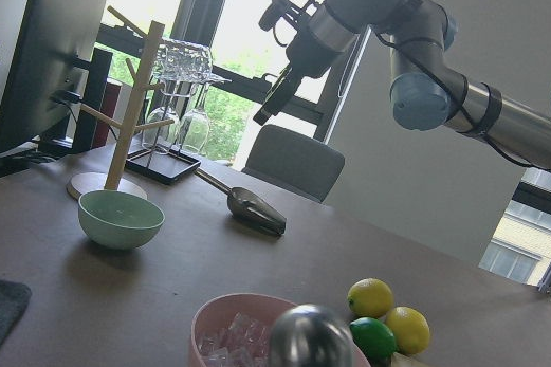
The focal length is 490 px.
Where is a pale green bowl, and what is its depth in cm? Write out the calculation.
Pixel: (108, 212)
Edge pixels: (79, 219), (163, 219)
Span in pixels = 163 − 79 = 84 px
Actual span ≈ 13.0 cm
Depth = focal length × actual span / span in pixels = 490 × 13.0 / 84 = 75.8 cm
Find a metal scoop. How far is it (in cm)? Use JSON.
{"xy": [249, 208], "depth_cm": 104.7}
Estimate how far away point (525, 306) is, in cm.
116.9
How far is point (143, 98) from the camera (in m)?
0.895
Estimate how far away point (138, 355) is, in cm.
56.3
